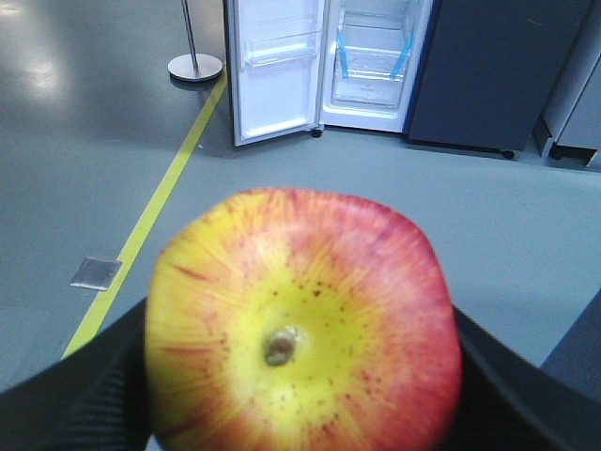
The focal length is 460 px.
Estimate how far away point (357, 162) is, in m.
1.896
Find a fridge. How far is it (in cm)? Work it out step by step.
Position in the image: (314, 65)
Opposite edges: (228, 72), (416, 72)
Size in the image = 416 - 228 = 188 px
Actual size ≈ 75.2 cm
Distance from the camera = focal length * actual size / size in the image = 460 * 75.2 / 188 = 184.0 cm
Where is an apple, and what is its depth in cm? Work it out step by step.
Position in the image: (301, 333)
Opposite edges: (146, 319), (454, 319)
Size in the image = 454 - 146 = 308 px
Actual size ≈ 6.1 cm
Distance from the camera = focal length * actual size / size in the image = 460 * 6.1 / 308 = 9.1 cm
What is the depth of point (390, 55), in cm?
186.5
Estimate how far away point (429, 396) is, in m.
0.086
